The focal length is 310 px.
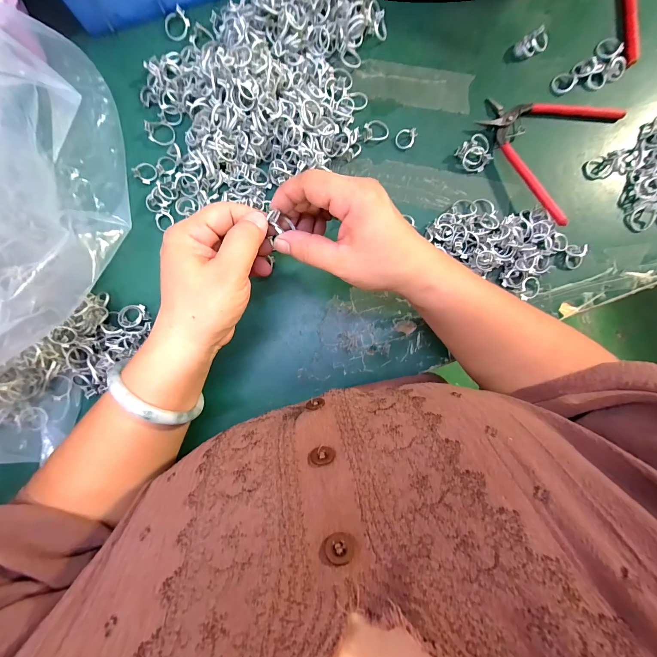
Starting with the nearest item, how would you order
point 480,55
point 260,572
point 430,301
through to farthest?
point 260,572 < point 430,301 < point 480,55

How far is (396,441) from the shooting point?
0.557ft

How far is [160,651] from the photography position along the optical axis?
113 millimetres

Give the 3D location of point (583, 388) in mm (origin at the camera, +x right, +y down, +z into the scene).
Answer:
(186, 44, 226)

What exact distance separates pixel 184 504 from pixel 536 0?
1.835ft

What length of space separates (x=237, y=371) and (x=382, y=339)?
147 mm

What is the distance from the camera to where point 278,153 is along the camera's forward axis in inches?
12.18

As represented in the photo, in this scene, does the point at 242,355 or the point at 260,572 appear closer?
the point at 260,572

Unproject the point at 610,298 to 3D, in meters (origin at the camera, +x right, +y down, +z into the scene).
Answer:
(0.289, -0.031, 0.317)

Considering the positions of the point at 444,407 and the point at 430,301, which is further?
the point at 430,301

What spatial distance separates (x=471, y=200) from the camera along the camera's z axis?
0.318m

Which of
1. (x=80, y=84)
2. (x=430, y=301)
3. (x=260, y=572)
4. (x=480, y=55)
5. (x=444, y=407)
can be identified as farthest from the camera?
(x=480, y=55)

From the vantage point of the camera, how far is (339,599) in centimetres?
12.2

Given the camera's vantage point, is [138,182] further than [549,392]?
Yes

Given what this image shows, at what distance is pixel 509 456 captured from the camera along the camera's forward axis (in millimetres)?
157

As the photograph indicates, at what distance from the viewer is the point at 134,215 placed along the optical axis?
30.8cm

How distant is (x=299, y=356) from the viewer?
0.306 metres

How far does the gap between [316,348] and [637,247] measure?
350 mm

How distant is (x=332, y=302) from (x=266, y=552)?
218 millimetres

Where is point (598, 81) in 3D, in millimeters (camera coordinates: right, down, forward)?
(286, -261, 327)

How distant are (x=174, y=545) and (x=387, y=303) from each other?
0.813 feet

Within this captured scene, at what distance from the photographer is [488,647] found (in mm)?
107

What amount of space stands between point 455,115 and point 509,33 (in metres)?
0.110
